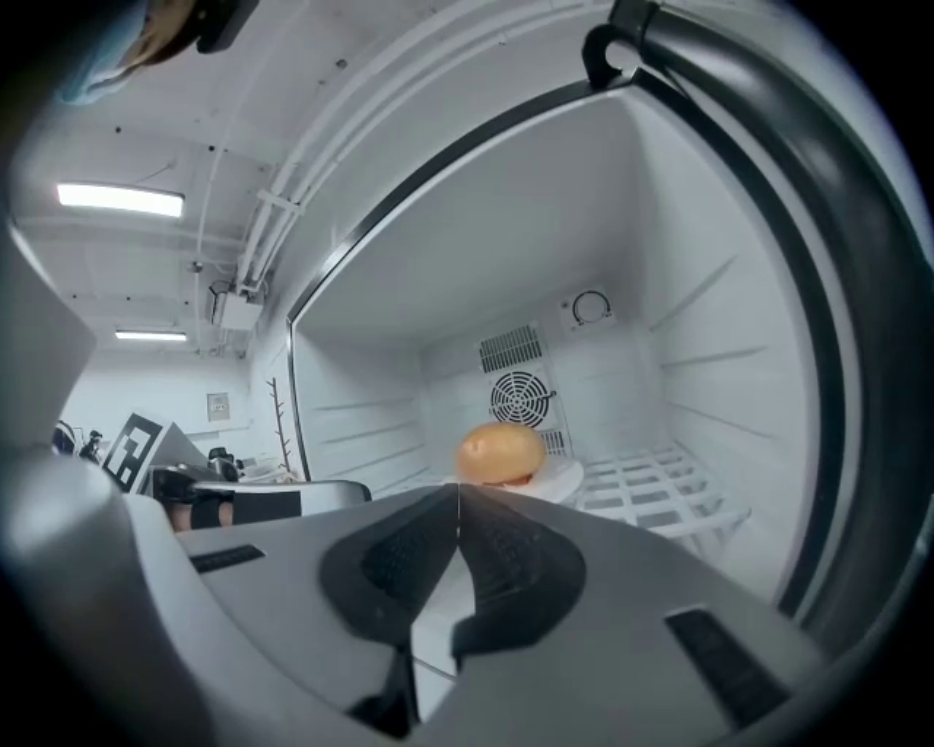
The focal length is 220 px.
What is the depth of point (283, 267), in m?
1.96
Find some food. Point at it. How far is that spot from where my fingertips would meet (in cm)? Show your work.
Where the fingertips would meet: at (447, 478), depth ≈ 10.7 cm
Food: at (498, 453), depth ≈ 19.3 cm
Forward = object depth − fingertip depth = 19.3 − 10.7 = 8.6 cm
Right of the fingertips ≈ 4.1 cm
Down from the fingertips ≈ 1.9 cm
Distance = √(forward² + right² + down²) = √(8.6² + 4.1² + 1.9²) = 9.7 cm
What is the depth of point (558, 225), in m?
0.16
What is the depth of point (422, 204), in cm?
12.5
